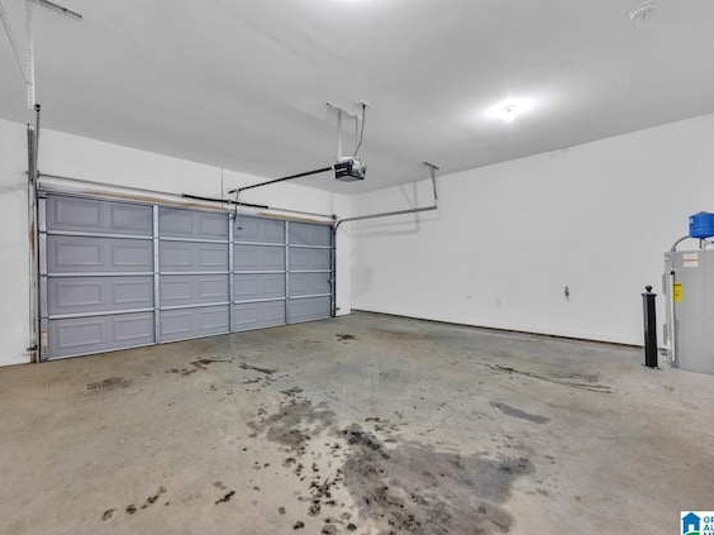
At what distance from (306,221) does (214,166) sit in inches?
79.7

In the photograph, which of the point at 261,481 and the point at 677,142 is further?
the point at 677,142

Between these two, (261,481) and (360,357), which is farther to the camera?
(360,357)

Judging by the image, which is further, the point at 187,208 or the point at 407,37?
the point at 187,208

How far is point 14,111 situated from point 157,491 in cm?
426

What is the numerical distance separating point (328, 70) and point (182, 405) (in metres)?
3.02

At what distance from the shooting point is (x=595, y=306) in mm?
4500

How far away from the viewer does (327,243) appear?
6952mm

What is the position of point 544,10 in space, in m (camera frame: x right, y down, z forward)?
(1.23, -1.68, 2.11)

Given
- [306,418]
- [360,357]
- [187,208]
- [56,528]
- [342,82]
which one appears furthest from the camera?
[187,208]

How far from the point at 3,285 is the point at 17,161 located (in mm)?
1423

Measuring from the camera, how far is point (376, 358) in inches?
150

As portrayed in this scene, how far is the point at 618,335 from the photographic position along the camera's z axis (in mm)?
4333

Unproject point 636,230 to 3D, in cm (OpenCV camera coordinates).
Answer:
(360, -47, 420)

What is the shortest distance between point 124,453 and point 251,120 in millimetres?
3322

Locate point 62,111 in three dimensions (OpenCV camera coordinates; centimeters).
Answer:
(-318, -168, 329)

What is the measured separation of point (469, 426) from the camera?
7.11ft

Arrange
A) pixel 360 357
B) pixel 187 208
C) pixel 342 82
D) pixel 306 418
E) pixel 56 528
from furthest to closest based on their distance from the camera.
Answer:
pixel 187 208, pixel 360 357, pixel 342 82, pixel 306 418, pixel 56 528

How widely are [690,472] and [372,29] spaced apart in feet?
10.6

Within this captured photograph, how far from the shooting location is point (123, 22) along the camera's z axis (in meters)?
2.10

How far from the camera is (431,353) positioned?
403 cm

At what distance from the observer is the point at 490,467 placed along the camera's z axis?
174 cm

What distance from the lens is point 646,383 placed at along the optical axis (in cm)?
297
